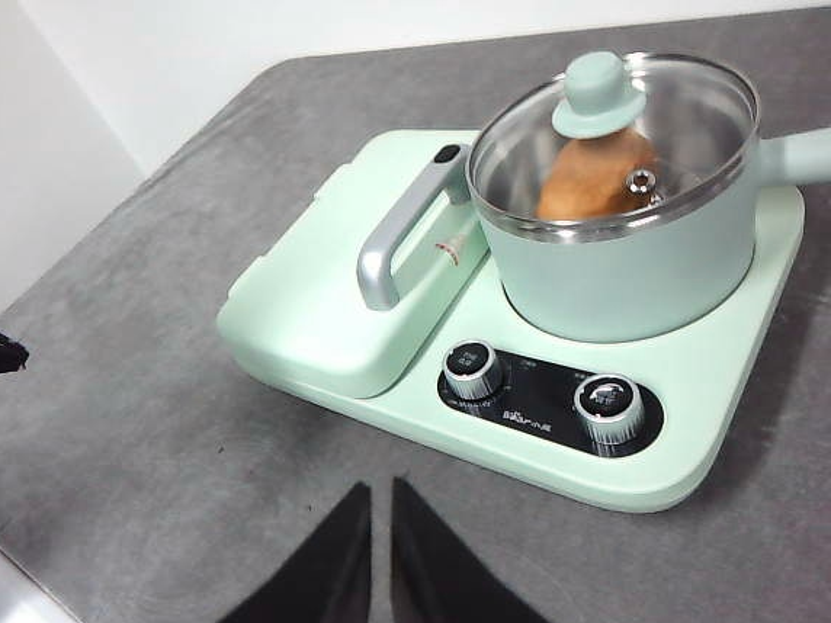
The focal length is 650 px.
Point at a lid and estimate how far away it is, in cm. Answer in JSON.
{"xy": [690, 105], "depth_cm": 36.5}
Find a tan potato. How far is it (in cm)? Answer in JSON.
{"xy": [584, 188], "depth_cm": 36.2}
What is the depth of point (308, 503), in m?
0.465
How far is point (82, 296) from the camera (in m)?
0.796
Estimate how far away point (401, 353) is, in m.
0.428
